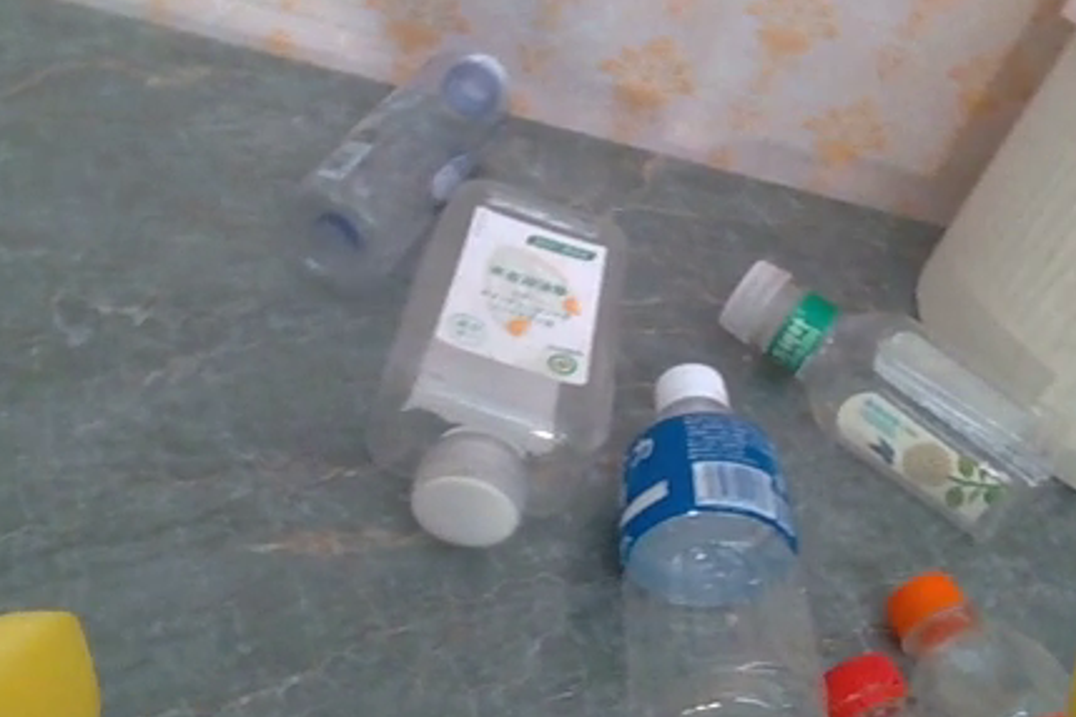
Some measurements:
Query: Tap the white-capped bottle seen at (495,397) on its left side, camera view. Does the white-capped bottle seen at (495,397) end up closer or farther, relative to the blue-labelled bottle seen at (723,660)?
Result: closer
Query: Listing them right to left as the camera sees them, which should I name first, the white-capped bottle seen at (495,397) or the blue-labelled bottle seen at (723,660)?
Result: the blue-labelled bottle
